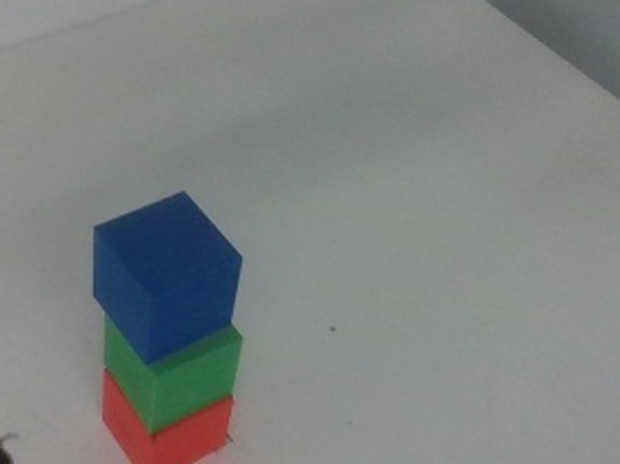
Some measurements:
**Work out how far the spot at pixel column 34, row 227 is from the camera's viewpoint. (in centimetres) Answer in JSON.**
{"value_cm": 64.7}

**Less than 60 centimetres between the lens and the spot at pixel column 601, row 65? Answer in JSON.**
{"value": false}

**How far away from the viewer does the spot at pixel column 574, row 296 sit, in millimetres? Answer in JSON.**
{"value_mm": 662}

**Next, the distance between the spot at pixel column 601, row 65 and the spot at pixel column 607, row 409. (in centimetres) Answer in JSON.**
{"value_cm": 51.8}

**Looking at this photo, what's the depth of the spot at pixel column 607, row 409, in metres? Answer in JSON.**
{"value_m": 0.605}

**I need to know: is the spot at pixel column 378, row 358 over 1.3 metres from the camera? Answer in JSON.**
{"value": false}

